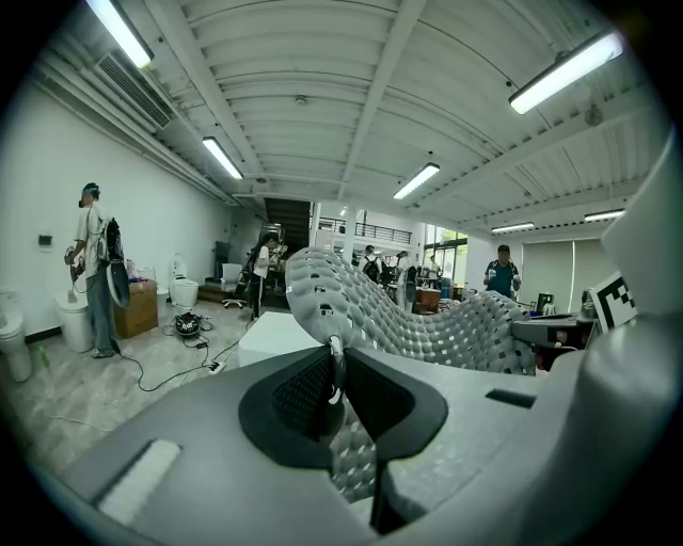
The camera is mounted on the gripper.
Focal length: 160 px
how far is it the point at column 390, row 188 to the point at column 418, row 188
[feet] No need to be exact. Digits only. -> 2
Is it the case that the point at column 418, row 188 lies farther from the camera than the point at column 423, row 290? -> No
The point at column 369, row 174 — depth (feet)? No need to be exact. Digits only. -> 9
